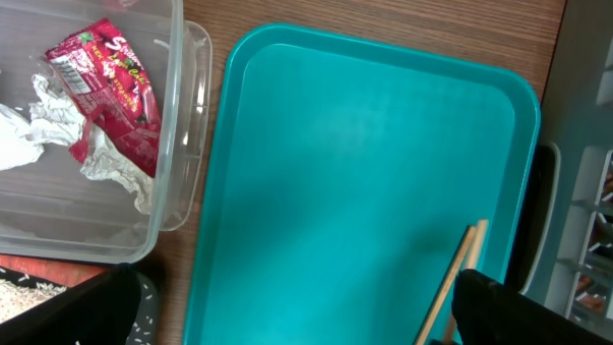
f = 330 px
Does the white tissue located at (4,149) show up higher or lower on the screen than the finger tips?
Higher
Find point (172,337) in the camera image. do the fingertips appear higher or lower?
Higher
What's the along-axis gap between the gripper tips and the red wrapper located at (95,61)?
Roughly 0.209 m
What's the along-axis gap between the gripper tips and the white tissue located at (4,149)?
Roughly 0.184 m
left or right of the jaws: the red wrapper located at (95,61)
Left
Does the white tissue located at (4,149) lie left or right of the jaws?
Left
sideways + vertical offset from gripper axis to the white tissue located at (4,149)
0.249 m left / 0.038 m down
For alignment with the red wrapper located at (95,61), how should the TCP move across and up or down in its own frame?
0.167 m left / 0.030 m up
